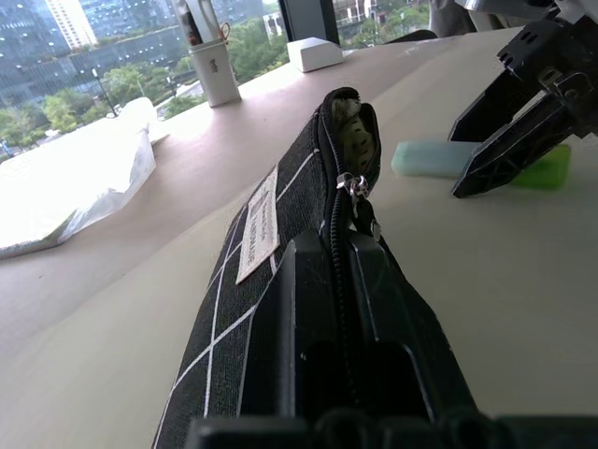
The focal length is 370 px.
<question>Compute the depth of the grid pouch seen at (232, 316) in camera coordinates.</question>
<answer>Somewhere near 0.126 metres.</answer>
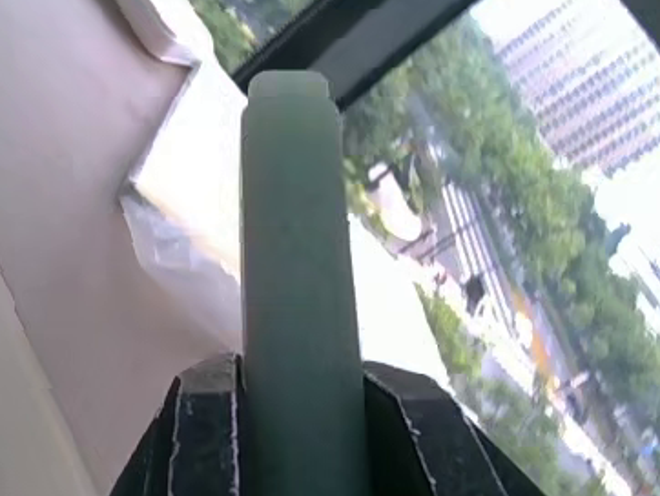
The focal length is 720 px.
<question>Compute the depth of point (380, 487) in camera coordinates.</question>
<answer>Somewhere near 0.079 metres.</answer>
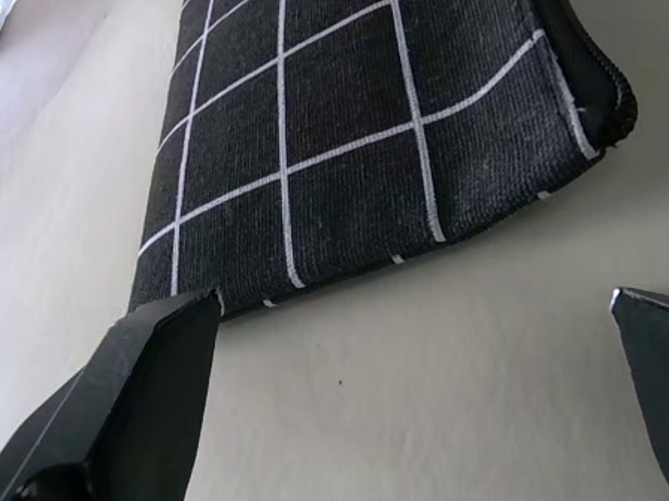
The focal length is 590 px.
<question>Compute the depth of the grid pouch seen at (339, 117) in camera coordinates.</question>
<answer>Somewhere near 0.153 metres.</answer>
